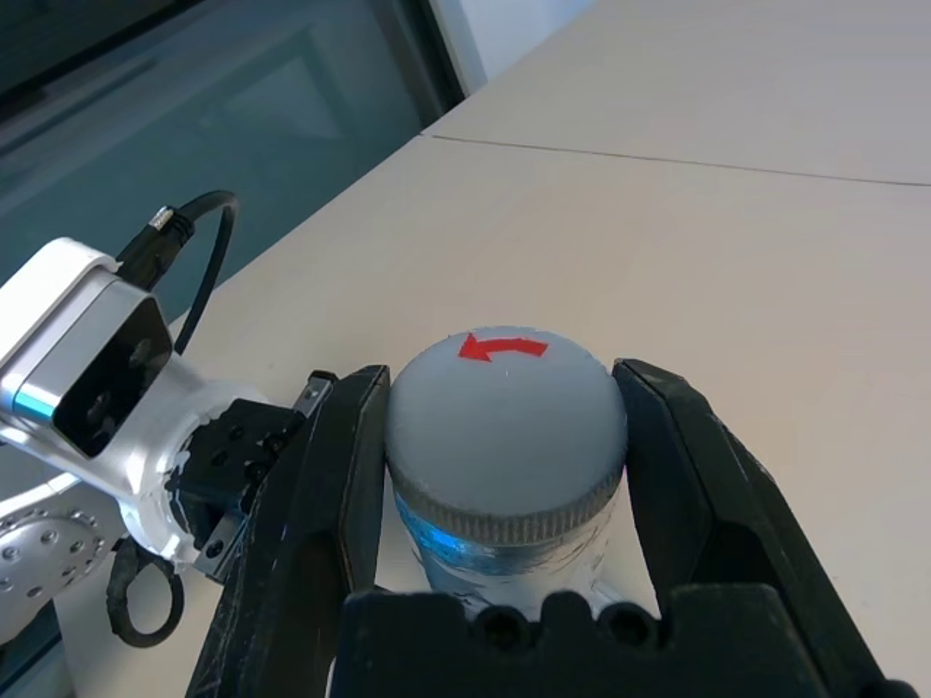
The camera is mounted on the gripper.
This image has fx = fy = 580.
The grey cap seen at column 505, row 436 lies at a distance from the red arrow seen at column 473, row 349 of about 2.5 centimetres.
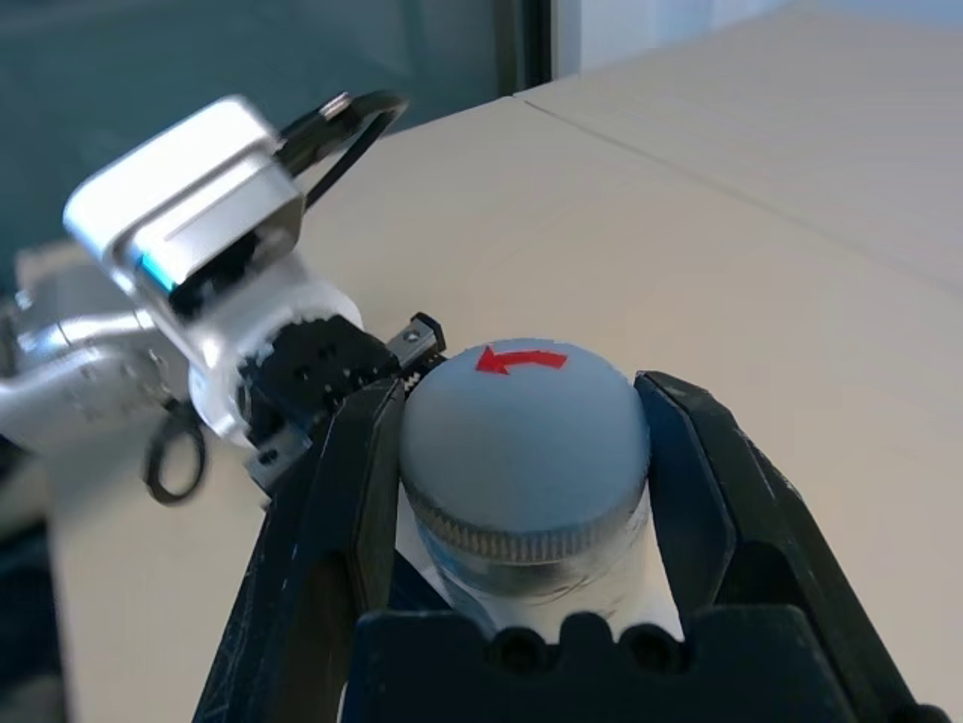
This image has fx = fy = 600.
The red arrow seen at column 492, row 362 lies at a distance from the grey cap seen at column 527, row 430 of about 2.0 centimetres.
